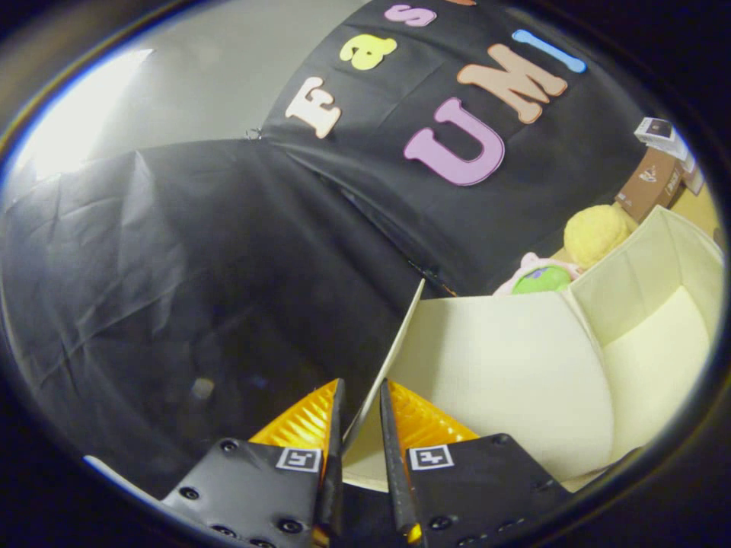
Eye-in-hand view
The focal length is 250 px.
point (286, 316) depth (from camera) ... 0.621 metres
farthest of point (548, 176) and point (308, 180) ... Point (308, 180)
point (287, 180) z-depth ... 0.947 metres
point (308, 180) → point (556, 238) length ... 1.033 metres
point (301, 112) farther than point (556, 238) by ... 0.248 metres
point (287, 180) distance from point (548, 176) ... 1.005 metres
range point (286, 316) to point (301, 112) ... 1.104 metres
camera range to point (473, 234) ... 0.889 metres
